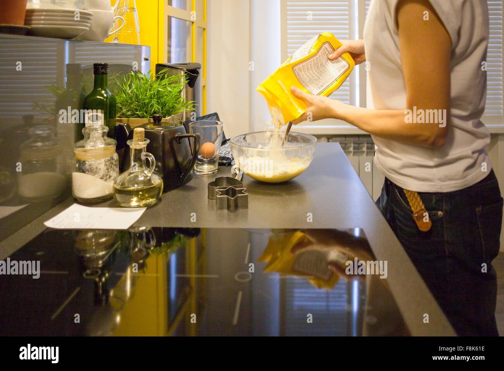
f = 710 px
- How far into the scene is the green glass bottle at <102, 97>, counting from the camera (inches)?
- 68.3 in
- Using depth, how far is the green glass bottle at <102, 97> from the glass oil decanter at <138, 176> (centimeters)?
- 24.6 cm
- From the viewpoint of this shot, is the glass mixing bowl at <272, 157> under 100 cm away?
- nope
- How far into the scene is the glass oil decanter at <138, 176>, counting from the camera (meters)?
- 1.621 m
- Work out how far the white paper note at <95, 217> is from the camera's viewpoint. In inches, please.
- 61.4 in
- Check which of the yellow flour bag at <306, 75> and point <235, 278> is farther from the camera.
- the yellow flour bag at <306, 75>
